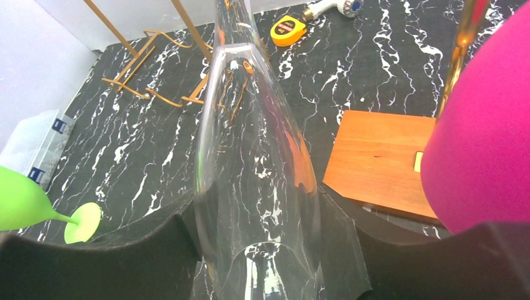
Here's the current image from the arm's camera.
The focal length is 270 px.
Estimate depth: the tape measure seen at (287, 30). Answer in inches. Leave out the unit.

19.2

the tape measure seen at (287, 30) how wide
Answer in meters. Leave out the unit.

0.060

